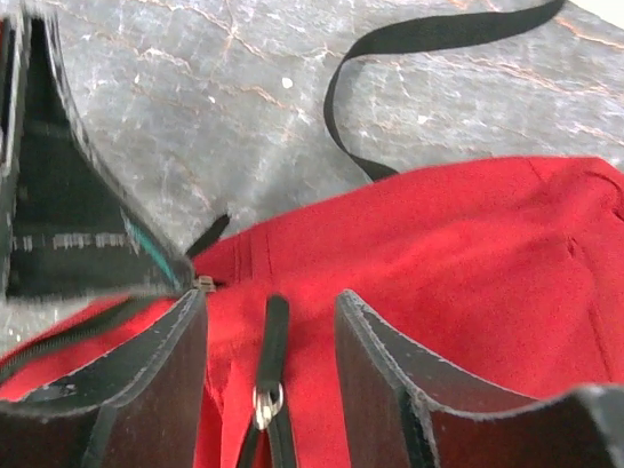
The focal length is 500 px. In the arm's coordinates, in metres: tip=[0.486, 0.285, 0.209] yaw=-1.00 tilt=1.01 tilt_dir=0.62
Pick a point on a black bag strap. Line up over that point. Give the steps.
Black bag strap: at (434, 36)
Where the gripper would land: (287, 300)
Gap right in the picture ≈ 0.097 m
Gap up in the picture ≈ 0.180 m
Picture right, in the arm's axes = (cos(yaw), sin(yaw)) = (cos(-1.00), sin(-1.00)) = (0.540, -0.841)
Picture up, in the arm's axes = (-sin(yaw), cos(yaw)) = (0.841, 0.540)
Move = gap right × picture right + gap up × picture up = 0.097 × (0.540, -0.841) + 0.180 × (0.841, 0.540) = (0.204, 0.016) m
Goal = tip + move = (0.486, 0.285) + (0.204, 0.016) = (0.690, 0.301) m
Length of the move = √(0.204² + 0.016²) = 0.205 m
Lined up before the move (within 0.02 m)? 0.205 ≥ 0.02, so no
